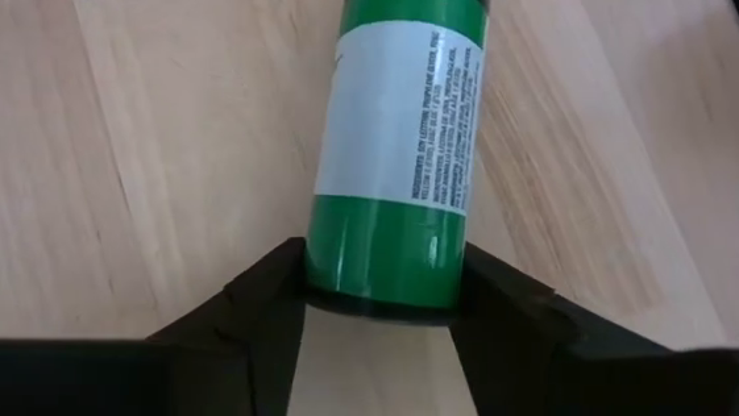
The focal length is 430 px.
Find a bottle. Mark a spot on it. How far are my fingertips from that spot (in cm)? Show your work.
Where the fingertips would meet: pixel (372, 257), depth ≈ 11.0 cm
Bottle: pixel (402, 113), depth ≈ 8.3 cm
Forward = object depth - fingertip depth = 8.3 - 11.0 = -2.7 cm
Right of the fingertips ≈ 0.3 cm
Down from the fingertips ≈ -3.3 cm
Straight-line distance = √(forward² + right² + down²) = √((-2.7)² + 0.3² + (-3.3)²) = 4.3 cm
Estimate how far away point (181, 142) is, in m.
0.12
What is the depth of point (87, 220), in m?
0.11
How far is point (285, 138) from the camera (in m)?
0.12
